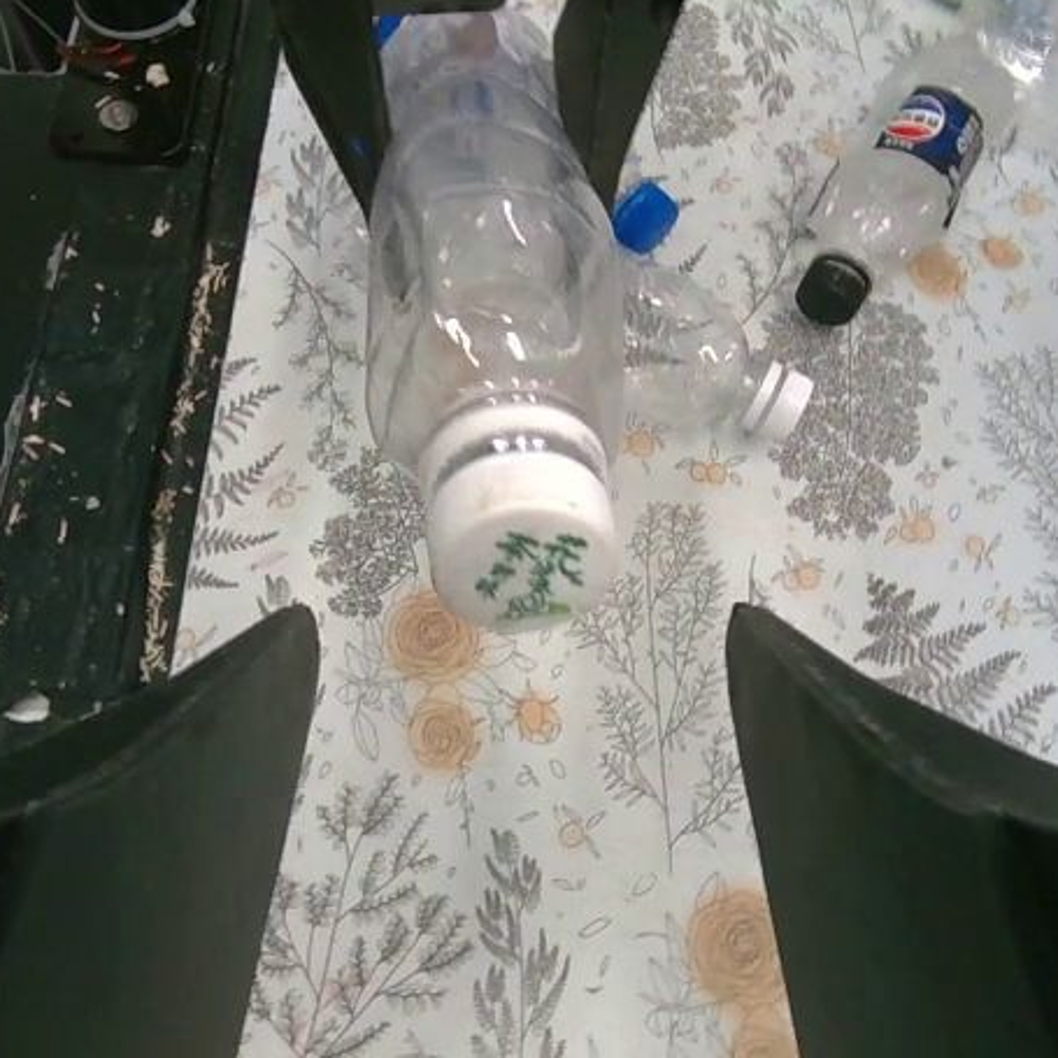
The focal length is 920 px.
**Question:** If the dark cap near column 838, row 284 and the white cap near column 522, row 533 were packed in a box in reverse order from how the photo shows them, which side would the white cap near column 522, row 533 be on, right or left?
**Answer:** right

**Question:** Viewed from the camera, which direction does the dark cap near column 838, row 284 move if it trades places with the blue cap near column 647, row 215: right or left?
**Answer:** left

**Question:** In a depth map where nearer surfaces are rendered brighter, which of the blue cap near column 647, row 215 or the white cap near column 522, row 533 would appear darker?
**Answer:** the blue cap

